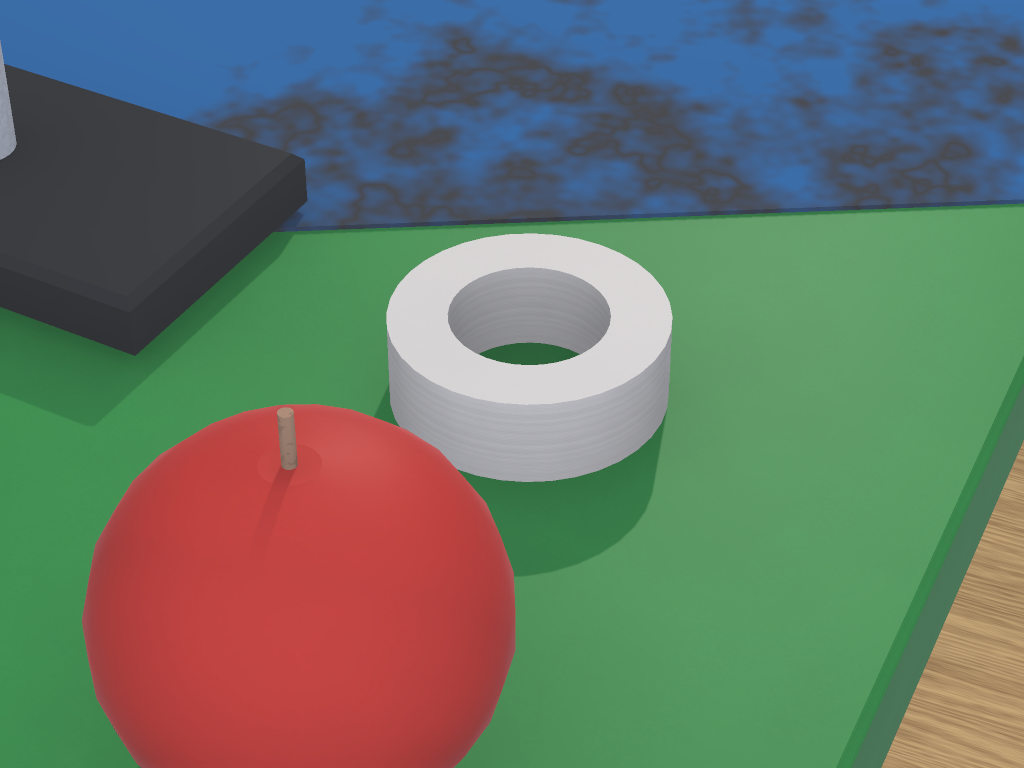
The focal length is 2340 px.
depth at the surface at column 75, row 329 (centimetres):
47.9
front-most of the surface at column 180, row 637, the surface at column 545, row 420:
surface at column 180, row 637
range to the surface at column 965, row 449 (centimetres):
45.5
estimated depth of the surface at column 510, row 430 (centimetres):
44.1
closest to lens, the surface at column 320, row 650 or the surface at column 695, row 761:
surface at column 320, row 650
